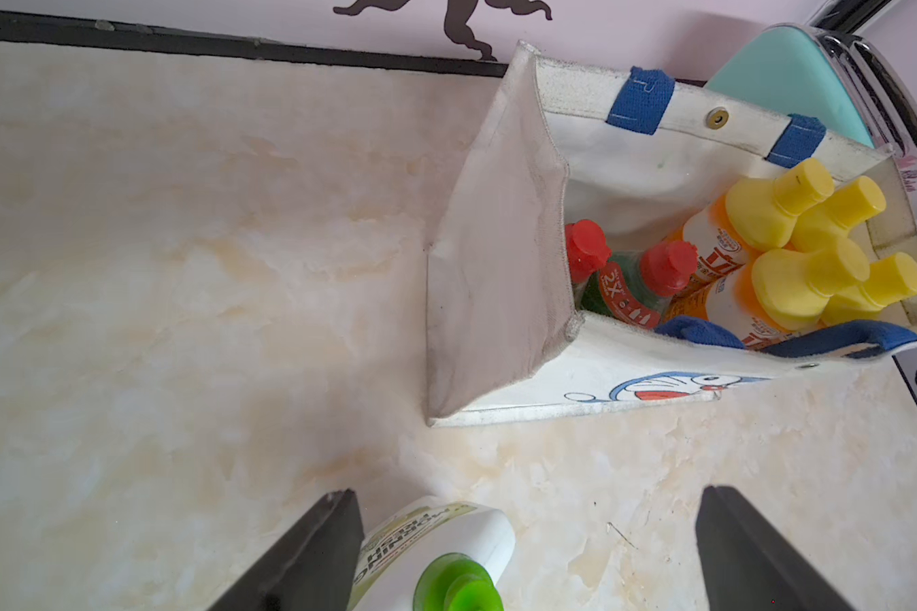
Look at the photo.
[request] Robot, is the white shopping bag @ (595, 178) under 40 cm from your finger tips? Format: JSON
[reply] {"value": true}
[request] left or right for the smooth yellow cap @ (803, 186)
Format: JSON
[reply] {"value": "right"}
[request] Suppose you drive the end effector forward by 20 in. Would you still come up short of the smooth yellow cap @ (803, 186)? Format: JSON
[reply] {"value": false}
